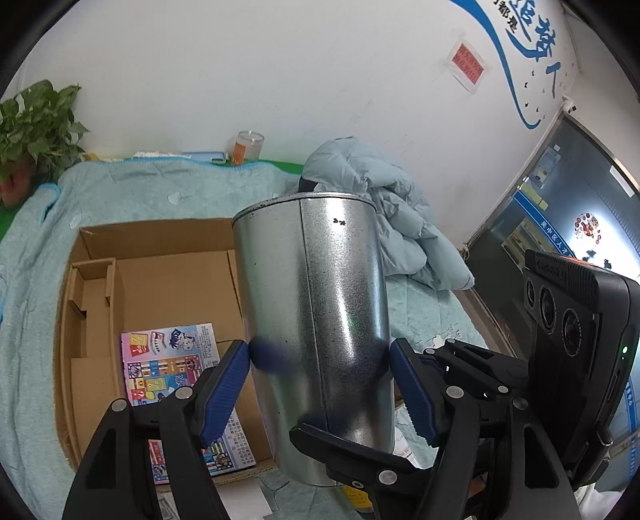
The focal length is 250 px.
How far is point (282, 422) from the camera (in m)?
0.10
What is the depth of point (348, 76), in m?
0.64
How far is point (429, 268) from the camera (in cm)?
58.1
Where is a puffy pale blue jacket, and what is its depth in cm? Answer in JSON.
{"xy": [384, 216], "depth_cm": 54.1}
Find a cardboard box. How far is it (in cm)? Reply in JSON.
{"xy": [160, 240], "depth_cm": 35.9}
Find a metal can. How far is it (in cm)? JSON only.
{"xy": [316, 320], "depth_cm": 10.0}
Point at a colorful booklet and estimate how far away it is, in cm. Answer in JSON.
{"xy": [176, 360], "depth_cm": 26.9}
